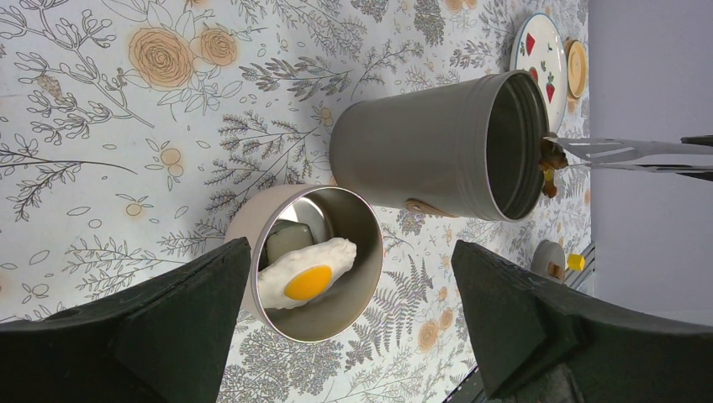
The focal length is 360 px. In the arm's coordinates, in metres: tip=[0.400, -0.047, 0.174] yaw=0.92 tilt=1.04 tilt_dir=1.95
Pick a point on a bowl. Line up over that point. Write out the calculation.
Bowl: pixel (328, 207)
Going straight down, the gripper lands at: (213, 223)
Gap right in the picture ≈ 0.094 m
Gap up in the picture ≈ 0.011 m
Picture right, in the arm's axes = (cos(yaw), sin(yaw)) = (cos(0.92), sin(0.92)) = (0.606, 0.796)
Picture up, in the arm's axes = (-sin(yaw), cos(yaw)) = (-0.796, 0.606)
Move = gap right × picture right + gap up × picture up = 0.094 × (0.606, 0.796) + 0.011 × (-0.796, 0.606) = (0.048, 0.081) m
New position = tip + move = (0.400, -0.047) + (0.048, 0.081) = (0.448, 0.034) m
Distance to move = √(0.048² + 0.081²) = 0.094 m
Lined up to begin with (within 0.02 m)? 0.094 ≥ 0.02, so no
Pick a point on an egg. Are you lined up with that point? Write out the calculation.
Egg: pixel (300, 276)
Going straight down, the gripper lands at: (213, 223)
Gap right in the picture ≈ 0.047 m
Gap up in the picture ≈ -0.038 m
Picture right, in the arm's axes = (cos(yaw), sin(yaw)) = (cos(0.92), sin(0.92)) = (0.606, 0.796)
Picture up, in the arm's axes = (-sin(yaw), cos(yaw)) = (-0.796, 0.606)
Move = gap right × picture right + gap up × picture up = 0.047 × (0.606, 0.796) + (-0.038) × (-0.796, 0.606) = (0.059, 0.014) m
New position = tip + move = (0.400, -0.047) + (0.059, 0.014) = (0.459, -0.033) m
Distance to move = √(0.059² + 0.014²) = 0.061 m
Lined up (within 0.02 m)? 0.061 ≥ 0.02, so no
